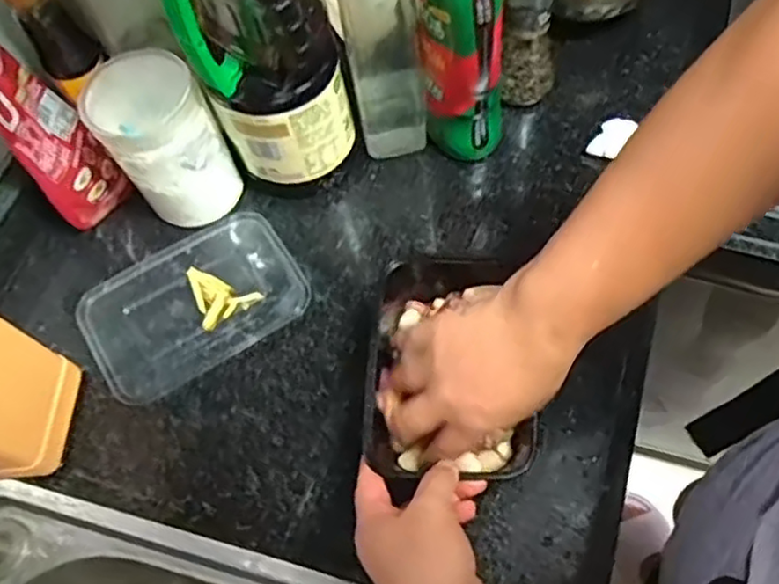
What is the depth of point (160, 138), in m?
0.510
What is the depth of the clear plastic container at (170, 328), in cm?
55.5
